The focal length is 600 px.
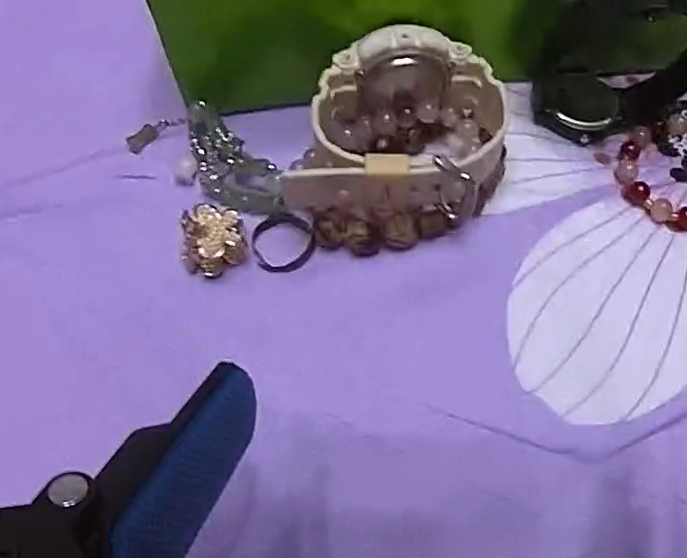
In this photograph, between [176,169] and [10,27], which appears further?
[10,27]

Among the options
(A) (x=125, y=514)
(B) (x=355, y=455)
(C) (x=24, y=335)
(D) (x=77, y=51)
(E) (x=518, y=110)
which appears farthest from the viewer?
(D) (x=77, y=51)

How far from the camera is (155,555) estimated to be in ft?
0.267

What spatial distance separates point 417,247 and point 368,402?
0.178 ft

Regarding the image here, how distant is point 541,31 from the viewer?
7.76 inches

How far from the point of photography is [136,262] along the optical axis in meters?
0.201

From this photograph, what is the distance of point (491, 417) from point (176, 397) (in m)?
0.095

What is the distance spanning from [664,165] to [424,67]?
99 millimetres

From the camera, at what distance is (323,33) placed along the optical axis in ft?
0.636

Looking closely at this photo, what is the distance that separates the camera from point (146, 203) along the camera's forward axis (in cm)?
21.2

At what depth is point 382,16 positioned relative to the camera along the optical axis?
18.9 cm

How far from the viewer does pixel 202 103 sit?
21.6 cm

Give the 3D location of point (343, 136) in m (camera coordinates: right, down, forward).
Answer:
(-0.001, -0.049, 0.203)

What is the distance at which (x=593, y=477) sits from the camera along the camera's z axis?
15.4cm

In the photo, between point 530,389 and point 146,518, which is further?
point 530,389

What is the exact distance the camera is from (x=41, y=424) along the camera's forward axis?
178 mm

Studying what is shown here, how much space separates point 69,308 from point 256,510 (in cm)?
9.5

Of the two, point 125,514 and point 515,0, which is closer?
point 125,514

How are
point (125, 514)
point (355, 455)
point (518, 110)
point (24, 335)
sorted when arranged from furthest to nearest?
point (518, 110), point (24, 335), point (355, 455), point (125, 514)

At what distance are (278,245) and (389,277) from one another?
39 millimetres

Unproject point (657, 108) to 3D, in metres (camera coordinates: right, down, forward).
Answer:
(0.116, -0.063, 0.193)

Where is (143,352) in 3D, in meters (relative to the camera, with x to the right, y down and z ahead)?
(-0.066, 0.025, 0.186)

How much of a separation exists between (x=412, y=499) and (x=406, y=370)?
3.9 centimetres
